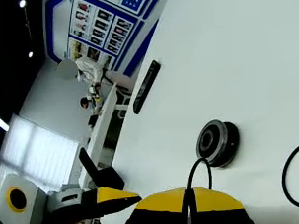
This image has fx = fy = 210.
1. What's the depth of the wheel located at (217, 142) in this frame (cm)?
17.2
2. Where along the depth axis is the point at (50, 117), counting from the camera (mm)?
4173
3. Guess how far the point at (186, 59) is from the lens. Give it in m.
0.378
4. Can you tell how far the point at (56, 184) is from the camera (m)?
3.833
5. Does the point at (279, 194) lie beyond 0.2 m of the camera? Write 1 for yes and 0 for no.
0
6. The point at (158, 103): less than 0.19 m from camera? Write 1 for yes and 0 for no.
0
